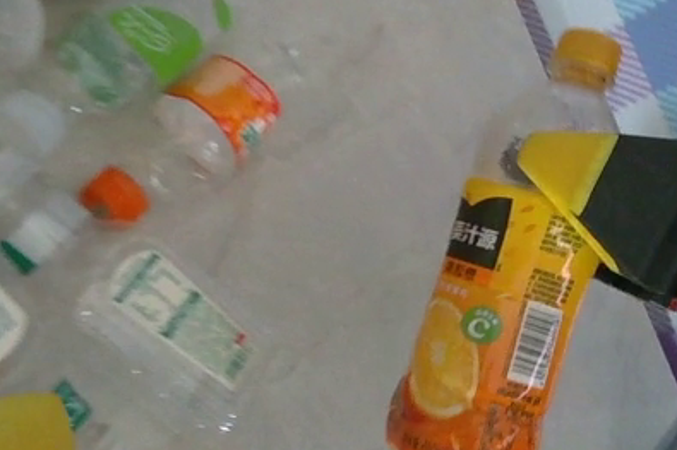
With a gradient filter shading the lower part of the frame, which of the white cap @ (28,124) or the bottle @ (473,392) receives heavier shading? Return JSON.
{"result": "the bottle"}
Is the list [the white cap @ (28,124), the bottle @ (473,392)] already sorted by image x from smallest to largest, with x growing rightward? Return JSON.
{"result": "yes"}
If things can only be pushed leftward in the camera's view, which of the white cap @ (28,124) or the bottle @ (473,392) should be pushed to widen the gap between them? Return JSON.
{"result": "the white cap"}
